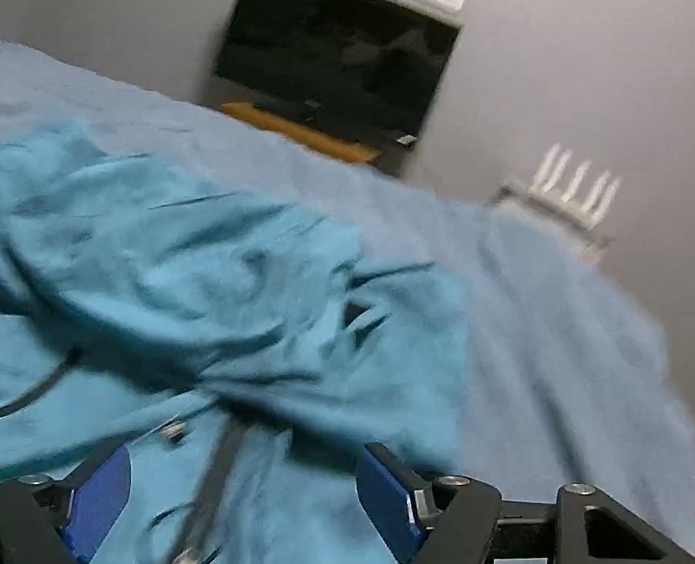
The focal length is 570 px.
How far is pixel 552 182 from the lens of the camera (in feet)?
6.685

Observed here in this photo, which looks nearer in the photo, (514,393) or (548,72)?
(514,393)

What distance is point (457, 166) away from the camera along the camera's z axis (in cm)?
210.2

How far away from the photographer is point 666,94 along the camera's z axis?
1877mm

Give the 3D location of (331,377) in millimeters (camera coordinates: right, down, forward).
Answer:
(-12, 75, 461)

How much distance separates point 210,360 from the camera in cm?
41.5

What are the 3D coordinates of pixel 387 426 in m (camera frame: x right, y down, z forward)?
(0.031, 0.105, 0.425)

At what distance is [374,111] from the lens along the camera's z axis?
6.505 feet

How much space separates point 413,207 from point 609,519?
1051 mm

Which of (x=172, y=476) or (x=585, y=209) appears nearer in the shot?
(x=172, y=476)

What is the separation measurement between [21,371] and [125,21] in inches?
90.90

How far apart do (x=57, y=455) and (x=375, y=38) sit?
1.872 meters

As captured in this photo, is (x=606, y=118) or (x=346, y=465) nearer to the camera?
(x=346, y=465)

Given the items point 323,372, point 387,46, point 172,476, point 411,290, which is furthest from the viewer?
point 387,46

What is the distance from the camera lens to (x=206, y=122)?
1126 millimetres

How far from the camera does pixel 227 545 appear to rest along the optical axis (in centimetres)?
30.5

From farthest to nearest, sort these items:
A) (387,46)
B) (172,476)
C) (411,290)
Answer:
(387,46) > (411,290) > (172,476)

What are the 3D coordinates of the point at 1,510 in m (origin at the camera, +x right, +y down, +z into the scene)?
(-0.052, 0.035, 0.074)

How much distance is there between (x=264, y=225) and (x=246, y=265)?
6.6cm

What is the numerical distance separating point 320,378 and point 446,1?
1.925 meters

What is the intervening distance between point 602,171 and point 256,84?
4.245 ft

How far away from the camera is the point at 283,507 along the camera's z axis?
35.2cm

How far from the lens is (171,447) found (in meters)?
0.359
